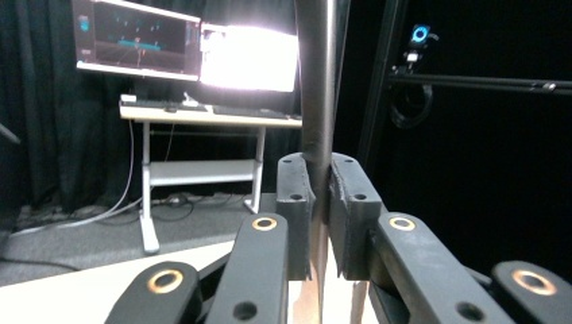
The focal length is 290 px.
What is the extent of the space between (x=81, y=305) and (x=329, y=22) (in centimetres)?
49.5

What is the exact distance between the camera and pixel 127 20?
1.482 m

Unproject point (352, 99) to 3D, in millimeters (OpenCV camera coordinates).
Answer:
(366, -349, 1618)

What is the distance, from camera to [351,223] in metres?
0.078

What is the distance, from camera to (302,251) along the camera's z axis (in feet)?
0.264

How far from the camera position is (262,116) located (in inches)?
65.58

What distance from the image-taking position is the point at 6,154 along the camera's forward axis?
1.322 m

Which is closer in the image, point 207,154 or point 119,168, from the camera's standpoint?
point 119,168

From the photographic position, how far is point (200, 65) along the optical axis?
5.624 feet

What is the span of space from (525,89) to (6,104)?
224.2 cm

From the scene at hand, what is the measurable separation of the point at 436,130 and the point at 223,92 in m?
1.308

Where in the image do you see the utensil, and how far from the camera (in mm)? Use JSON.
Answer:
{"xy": [317, 95], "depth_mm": 88}

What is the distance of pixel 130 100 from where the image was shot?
5.036 feet

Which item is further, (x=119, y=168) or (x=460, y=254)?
(x=119, y=168)

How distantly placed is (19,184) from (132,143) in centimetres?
58.9

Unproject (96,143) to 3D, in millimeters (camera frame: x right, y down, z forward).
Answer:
(-1137, -112, 1741)

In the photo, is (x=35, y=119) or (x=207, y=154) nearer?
(x=35, y=119)

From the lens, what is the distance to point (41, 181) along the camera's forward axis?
66.07 inches
